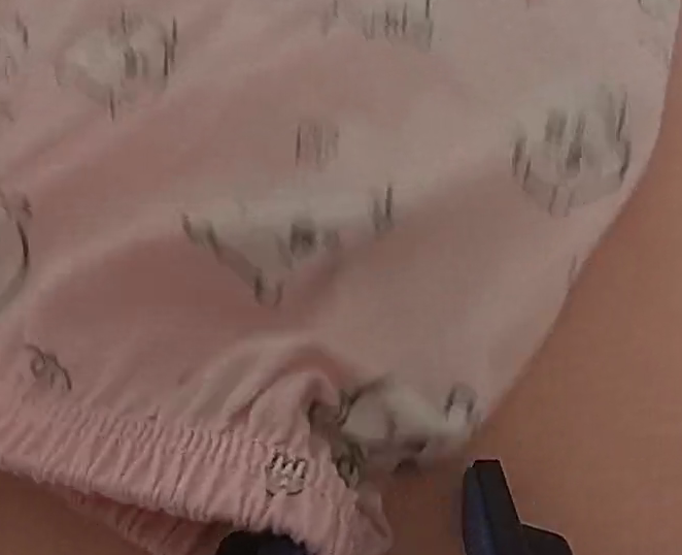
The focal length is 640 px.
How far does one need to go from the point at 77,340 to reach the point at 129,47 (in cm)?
10.4

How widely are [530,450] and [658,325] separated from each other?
5.2 centimetres

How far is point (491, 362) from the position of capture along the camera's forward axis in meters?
0.147

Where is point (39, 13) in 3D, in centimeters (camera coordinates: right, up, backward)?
(-11.6, 10.0, -20.7)

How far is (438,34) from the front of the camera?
7.71 inches

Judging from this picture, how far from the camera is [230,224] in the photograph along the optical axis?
5.80 inches

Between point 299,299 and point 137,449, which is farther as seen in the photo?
point 299,299

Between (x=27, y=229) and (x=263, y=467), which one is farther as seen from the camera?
(x=27, y=229)

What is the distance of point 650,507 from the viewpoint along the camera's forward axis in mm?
134

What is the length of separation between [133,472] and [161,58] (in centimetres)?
12.9

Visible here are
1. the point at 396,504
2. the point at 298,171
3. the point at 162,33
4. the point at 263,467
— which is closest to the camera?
the point at 263,467

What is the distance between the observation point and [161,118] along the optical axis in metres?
0.170

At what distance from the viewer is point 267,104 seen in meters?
0.173

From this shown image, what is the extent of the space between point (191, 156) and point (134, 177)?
1.6 cm

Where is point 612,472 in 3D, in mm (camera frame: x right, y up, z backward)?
(66, -48, -139)

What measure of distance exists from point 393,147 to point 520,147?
3.7 cm

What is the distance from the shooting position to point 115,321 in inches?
5.38

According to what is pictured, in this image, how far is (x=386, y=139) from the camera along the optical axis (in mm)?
168

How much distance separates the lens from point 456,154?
0.547 feet

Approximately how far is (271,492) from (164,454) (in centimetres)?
2.4

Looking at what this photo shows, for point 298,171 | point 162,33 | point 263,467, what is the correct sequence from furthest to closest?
point 162,33
point 298,171
point 263,467

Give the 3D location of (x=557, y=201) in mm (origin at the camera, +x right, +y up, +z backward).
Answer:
(59, 21, -166)

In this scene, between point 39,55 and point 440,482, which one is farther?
point 39,55
